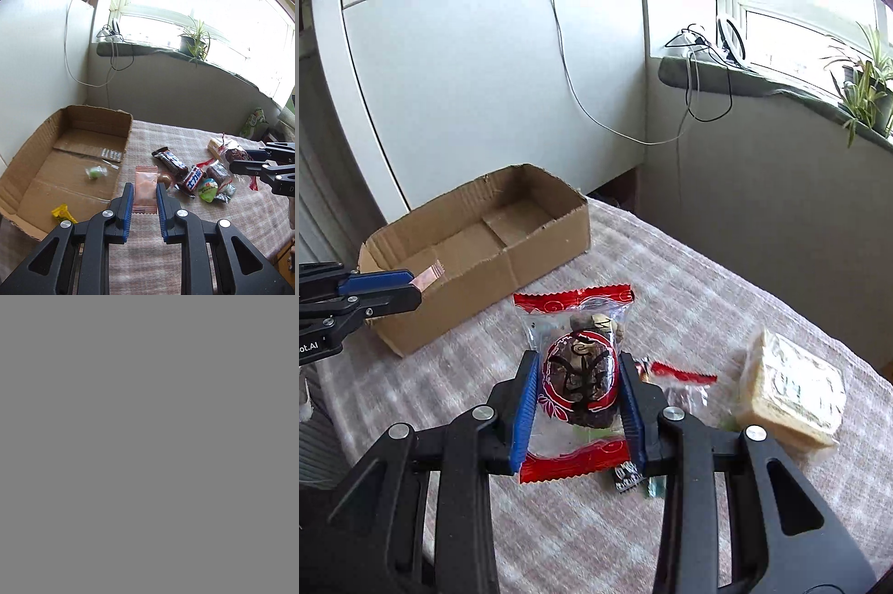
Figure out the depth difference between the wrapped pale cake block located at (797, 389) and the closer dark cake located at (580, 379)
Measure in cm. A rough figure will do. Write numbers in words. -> Six centimetres.
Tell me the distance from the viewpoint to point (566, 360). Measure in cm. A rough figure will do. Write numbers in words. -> Eleven centimetres.
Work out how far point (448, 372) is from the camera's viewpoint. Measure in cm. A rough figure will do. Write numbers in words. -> Twenty-three centimetres.
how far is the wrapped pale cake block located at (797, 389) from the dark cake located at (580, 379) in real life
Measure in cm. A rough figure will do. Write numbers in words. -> Eighteen centimetres.
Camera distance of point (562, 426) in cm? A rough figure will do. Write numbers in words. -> Eleven centimetres.
